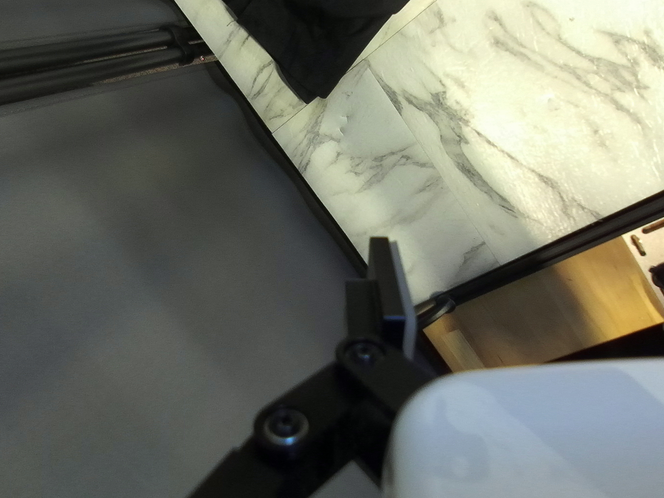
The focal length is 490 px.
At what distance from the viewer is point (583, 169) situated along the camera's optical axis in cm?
56.9

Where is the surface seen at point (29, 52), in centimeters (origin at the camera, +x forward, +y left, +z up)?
(45.6, 27.1, 17.5)

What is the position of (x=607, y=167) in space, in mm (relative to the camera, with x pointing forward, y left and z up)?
(559, -301, 89)

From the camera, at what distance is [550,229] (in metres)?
0.607

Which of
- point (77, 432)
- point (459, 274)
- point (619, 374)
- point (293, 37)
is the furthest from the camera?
point (459, 274)

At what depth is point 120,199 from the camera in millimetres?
467

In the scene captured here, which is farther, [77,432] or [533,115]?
[533,115]

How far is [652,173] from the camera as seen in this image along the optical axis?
548mm

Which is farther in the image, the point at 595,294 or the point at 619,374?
the point at 595,294

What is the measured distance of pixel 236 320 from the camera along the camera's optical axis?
498 millimetres

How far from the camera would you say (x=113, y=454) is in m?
0.349

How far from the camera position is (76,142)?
1.517ft

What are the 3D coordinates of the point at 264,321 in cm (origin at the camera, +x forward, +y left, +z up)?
(52.8, 7.0, -7.6)

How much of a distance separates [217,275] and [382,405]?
0.430 metres

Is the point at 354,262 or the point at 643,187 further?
the point at 354,262

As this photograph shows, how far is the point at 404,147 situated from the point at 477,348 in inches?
11.94

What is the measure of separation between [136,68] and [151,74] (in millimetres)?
28

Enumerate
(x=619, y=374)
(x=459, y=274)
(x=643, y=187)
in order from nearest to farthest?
(x=619, y=374) → (x=643, y=187) → (x=459, y=274)

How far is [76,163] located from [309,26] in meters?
0.309

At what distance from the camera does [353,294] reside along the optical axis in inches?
5.20

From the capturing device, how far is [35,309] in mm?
360

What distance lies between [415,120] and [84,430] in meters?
0.466

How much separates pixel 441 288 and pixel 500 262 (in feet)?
0.280
